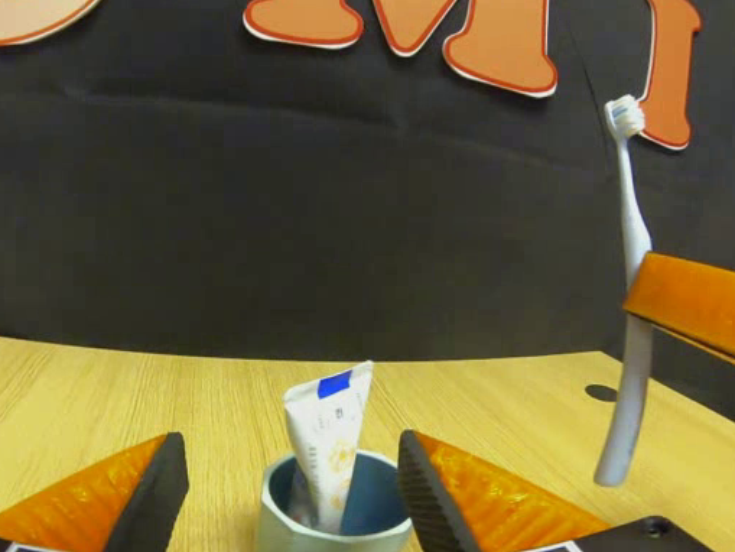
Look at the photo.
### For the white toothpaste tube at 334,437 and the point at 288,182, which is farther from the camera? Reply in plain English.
For the white toothpaste tube at 334,437 versus the point at 288,182, the deeper object is the point at 288,182.

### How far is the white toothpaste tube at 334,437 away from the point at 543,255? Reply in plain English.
As the crow flies, the white toothpaste tube at 334,437 to the point at 543,255 is 0.515 m.

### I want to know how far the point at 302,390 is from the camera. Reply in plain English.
The z-distance from the camera to the point at 302,390 is 0.168 m.

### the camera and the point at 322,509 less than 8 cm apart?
No

